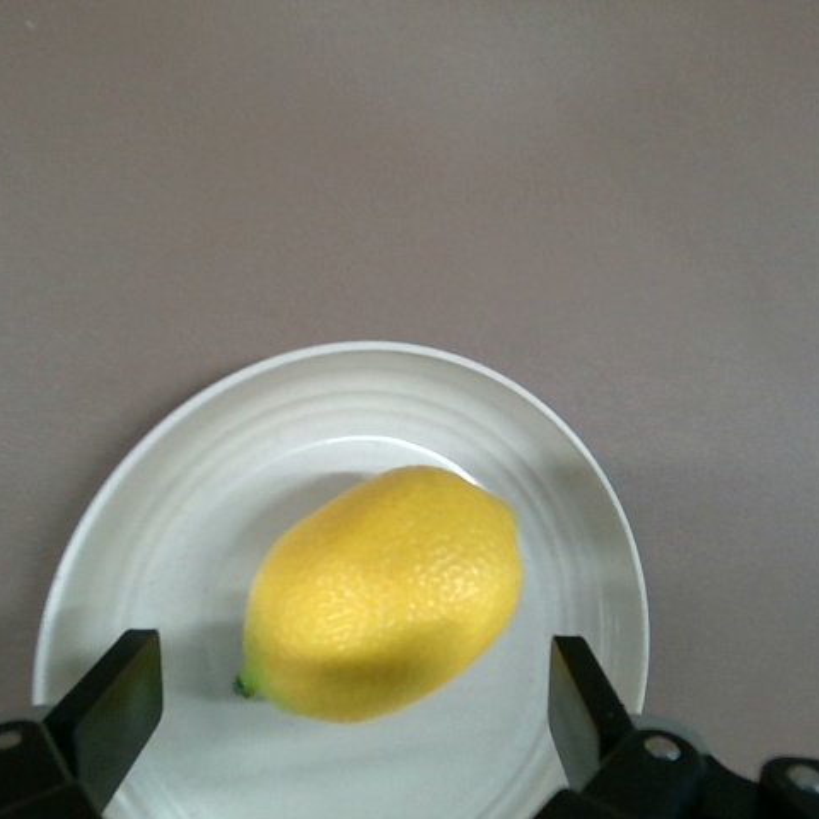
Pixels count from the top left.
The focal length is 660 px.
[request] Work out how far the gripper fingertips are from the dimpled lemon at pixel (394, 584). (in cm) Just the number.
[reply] 2.2
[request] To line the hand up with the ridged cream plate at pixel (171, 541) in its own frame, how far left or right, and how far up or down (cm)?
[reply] left: 5.8; up: 2.1
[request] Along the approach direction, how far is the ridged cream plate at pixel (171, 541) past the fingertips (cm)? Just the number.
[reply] 3.7
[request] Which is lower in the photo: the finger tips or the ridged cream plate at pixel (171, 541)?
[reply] the finger tips
